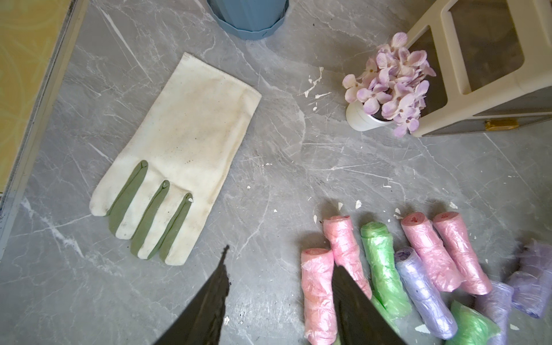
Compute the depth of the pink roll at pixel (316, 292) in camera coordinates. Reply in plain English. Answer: The pink roll at pixel (316, 292) appears at a camera distance of 23.9 cm.
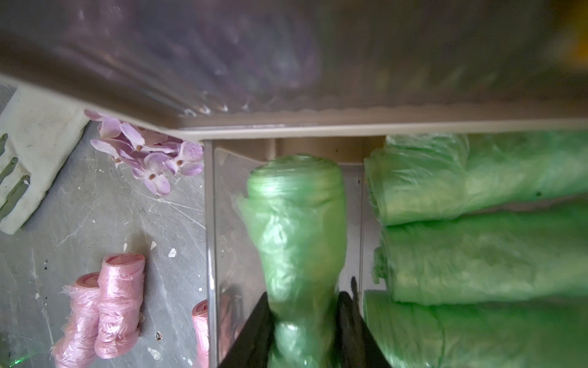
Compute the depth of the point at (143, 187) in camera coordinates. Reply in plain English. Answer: The point at (143, 187) appears at a camera distance of 26.9 cm.
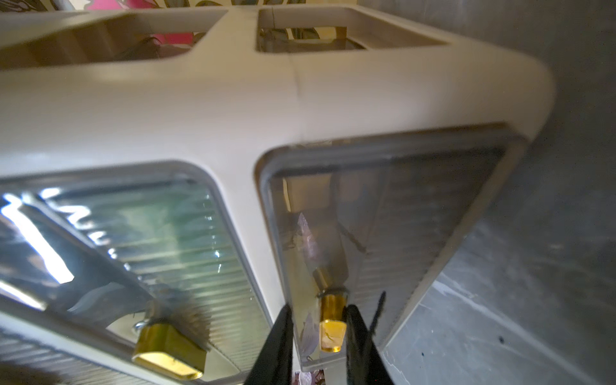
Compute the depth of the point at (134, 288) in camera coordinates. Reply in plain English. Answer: The point at (134, 288) appears at a camera distance of 6.9 cm.
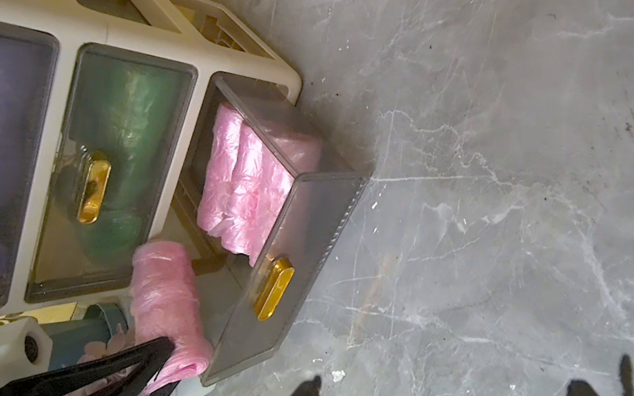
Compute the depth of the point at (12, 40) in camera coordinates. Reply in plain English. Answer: The point at (12, 40) appears at a camera distance of 27.3 cm.
